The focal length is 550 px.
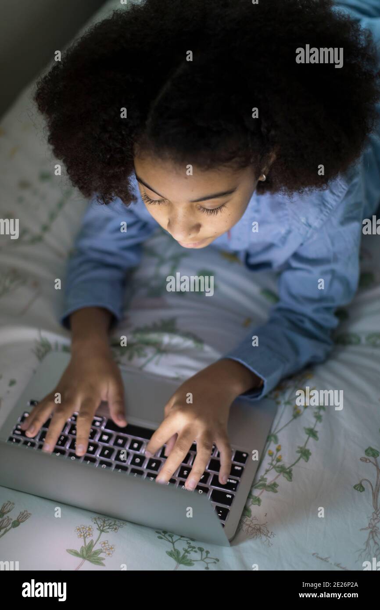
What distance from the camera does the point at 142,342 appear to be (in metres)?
0.90

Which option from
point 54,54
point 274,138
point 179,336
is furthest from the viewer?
point 54,54

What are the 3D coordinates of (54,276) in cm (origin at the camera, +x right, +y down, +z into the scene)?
(-24, -5, 99)

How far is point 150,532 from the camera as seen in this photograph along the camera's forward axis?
26.9 inches

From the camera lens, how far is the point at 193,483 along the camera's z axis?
678 mm

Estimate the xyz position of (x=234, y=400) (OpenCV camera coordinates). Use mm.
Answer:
(64, 139, 802)

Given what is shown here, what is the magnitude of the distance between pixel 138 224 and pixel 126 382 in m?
0.29

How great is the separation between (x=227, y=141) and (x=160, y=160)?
0.07m

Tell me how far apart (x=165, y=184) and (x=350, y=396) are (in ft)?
1.36

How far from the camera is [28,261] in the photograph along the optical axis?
986 millimetres

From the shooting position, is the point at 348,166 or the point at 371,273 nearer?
the point at 348,166

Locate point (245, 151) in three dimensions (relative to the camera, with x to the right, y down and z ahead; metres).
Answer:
(0.06, -0.17, 0.59)

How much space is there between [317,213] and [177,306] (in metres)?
0.28

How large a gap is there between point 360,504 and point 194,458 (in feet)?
0.70

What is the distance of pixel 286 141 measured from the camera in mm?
625

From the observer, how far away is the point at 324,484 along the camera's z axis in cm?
71

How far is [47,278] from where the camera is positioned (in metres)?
0.98

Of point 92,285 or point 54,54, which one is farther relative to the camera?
point 54,54

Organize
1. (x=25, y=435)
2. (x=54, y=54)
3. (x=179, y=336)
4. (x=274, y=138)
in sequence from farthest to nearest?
(x=54, y=54) > (x=179, y=336) > (x=25, y=435) > (x=274, y=138)

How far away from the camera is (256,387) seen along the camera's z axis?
84cm

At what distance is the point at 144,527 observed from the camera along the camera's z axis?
0.69m

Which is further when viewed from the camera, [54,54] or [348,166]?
[54,54]
